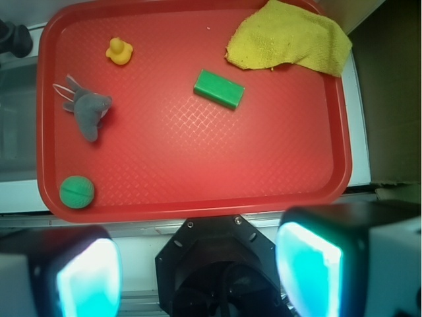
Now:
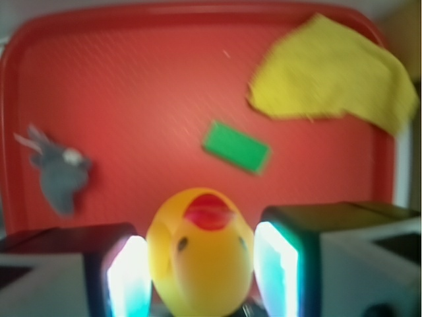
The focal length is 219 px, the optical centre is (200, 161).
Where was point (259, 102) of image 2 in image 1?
[233, 58]
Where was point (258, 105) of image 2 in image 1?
[233, 60]
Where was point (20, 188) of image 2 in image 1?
[51, 129]
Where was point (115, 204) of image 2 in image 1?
[128, 137]
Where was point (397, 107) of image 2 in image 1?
[335, 54]
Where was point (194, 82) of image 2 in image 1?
[186, 47]
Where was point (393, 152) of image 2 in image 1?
[340, 90]
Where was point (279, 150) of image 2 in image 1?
[252, 93]
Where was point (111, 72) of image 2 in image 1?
[126, 43]
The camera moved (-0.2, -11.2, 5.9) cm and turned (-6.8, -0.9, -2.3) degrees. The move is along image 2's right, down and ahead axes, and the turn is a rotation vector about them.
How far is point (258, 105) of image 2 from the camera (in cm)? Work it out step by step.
Same point in image 1: (233, 60)
Lens distortion: small
With the camera's turn undone = (233, 60) rotated by (6.8, 0.9, 2.3) degrees = (244, 28)
Shift in y = 28 − 105 = -77 px
Pixels from centre = 28 − 161 = -133 px
Depth = (focal length × move down − pixels from centre × move ahead) / shift = (219 × (-11.2) − (-133) × 5.9) / (-77) = (-2452.8 − (-784.7)) / (-77) = -1668.1 / (-77) = 21.7 cm
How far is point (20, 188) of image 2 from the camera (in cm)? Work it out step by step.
Same point in image 1: (51, 129)
Lens distortion: too large to triangulate
Estimated depth ≈ 21.5 cm
